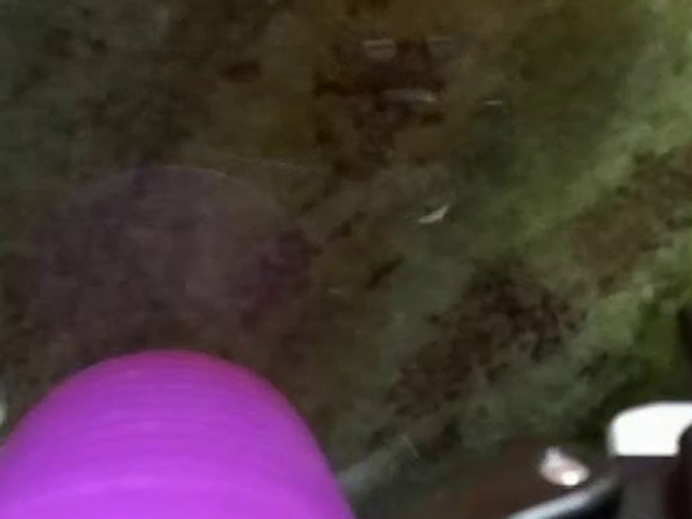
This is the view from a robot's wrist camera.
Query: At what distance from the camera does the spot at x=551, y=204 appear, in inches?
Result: 8.9
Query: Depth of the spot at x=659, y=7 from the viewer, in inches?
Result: 8.5
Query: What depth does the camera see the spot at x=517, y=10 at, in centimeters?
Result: 21.3
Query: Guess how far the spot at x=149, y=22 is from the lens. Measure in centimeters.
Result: 20.8
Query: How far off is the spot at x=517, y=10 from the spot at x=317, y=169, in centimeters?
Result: 4.5
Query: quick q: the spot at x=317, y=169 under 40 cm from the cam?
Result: yes
